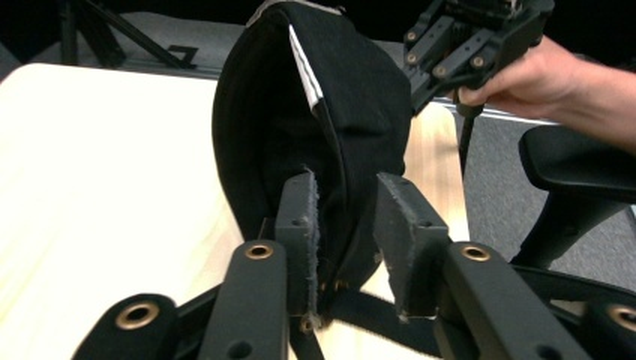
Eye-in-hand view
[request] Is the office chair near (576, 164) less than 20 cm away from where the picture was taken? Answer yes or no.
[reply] no
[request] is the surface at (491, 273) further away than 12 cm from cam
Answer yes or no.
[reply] no
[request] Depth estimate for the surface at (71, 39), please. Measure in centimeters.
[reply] 123.2 cm
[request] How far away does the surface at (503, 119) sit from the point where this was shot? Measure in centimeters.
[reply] 138.5 cm
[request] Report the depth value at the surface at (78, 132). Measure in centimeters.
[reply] 39.1 cm
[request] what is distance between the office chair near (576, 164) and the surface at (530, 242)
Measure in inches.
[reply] 8.4 in
